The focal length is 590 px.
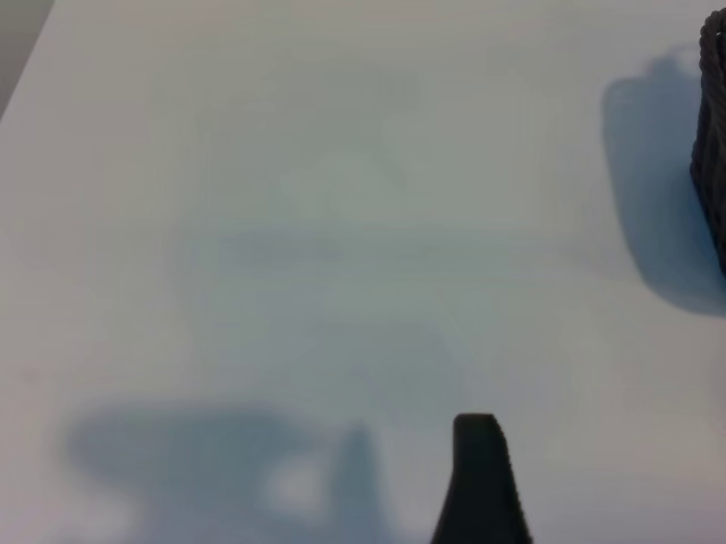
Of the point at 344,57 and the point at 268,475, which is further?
the point at 344,57

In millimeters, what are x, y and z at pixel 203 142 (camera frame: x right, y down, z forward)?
(-110, -76, 389)

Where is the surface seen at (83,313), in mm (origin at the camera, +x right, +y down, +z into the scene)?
(-157, 31, 323)

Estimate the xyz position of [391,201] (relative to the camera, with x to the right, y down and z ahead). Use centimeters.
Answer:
(1.4, -3.5, 36.8)

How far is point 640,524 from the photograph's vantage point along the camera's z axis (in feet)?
0.90

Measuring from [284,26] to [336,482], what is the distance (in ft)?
1.10

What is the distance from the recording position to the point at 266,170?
0.38 metres

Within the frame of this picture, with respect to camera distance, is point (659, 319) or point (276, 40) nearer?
point (659, 319)

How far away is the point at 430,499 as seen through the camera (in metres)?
0.28

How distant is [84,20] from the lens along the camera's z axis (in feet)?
1.47

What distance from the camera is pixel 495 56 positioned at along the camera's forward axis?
44.0cm

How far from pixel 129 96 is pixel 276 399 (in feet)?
0.80

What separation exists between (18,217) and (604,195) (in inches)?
14.18

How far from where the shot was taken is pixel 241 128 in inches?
15.59

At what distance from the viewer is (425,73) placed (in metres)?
0.43

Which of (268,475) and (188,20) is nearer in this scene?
(268,475)

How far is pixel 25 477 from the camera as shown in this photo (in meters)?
0.28

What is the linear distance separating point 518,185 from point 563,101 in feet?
0.28

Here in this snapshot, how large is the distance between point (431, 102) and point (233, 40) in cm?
15.8

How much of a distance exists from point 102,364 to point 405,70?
28.1 centimetres

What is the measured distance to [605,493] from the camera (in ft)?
0.92
